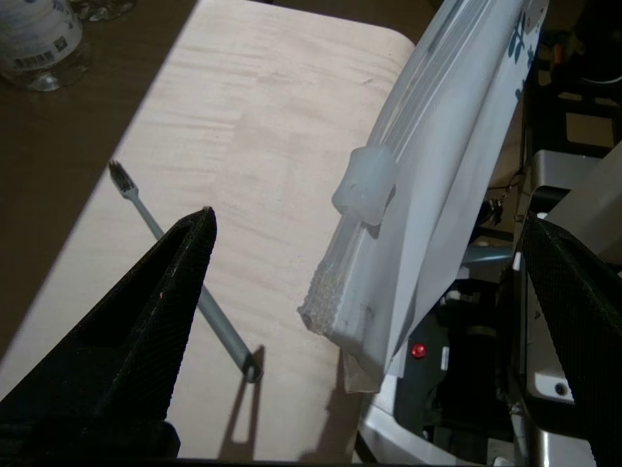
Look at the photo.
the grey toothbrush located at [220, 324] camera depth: 10.1 inches
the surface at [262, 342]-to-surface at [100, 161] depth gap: 2.2 inches
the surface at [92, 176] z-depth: 12.2 inches
